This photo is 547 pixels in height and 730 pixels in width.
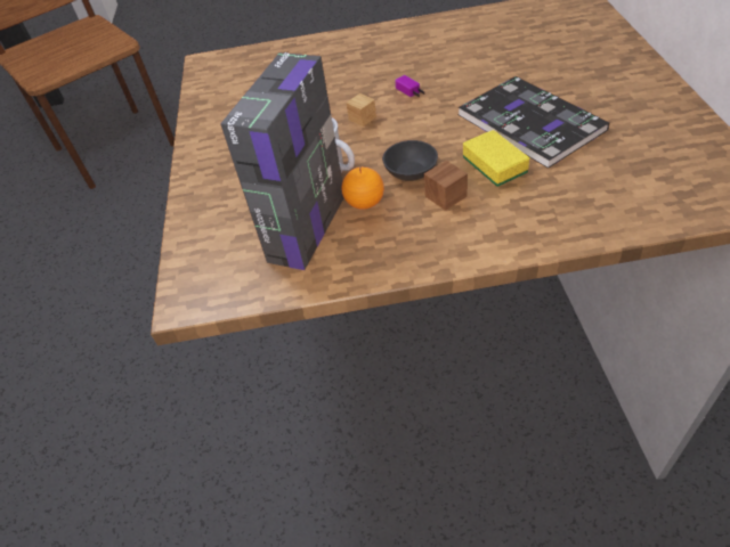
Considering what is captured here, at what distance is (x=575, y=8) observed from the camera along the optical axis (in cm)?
126.7

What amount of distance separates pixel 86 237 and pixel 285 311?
1.74 metres

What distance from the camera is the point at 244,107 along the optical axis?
2.310ft

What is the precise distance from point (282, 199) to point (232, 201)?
24.3 cm

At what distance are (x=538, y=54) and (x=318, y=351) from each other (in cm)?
103.4

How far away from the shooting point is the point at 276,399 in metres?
1.71

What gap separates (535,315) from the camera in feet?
5.92

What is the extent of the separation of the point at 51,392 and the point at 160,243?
64.0 cm

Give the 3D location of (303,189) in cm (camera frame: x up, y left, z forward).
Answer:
(11.1, 8.1, 79.3)

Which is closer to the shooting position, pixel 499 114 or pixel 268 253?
pixel 268 253

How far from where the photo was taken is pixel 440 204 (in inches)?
35.39

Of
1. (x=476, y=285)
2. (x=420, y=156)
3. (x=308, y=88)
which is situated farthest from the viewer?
(x=420, y=156)

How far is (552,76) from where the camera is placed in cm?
110.5

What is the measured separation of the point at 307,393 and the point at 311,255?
3.045 feet

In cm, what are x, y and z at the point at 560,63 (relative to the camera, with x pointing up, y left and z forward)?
(39.7, -36.9, 113.3)

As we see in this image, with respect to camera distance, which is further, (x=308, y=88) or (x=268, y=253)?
(x=268, y=253)

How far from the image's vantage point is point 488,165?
91.4 cm

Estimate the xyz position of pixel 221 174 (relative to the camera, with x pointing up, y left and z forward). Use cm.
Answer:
(16.7, 24.2, 101.4)

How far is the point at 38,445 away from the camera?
1.69 m

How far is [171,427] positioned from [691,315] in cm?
133.2

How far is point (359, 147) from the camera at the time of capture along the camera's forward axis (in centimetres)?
102.4

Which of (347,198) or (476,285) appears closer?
(476,285)

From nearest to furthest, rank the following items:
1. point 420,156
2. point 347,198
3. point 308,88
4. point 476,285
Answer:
1. point 308,88
2. point 476,285
3. point 347,198
4. point 420,156
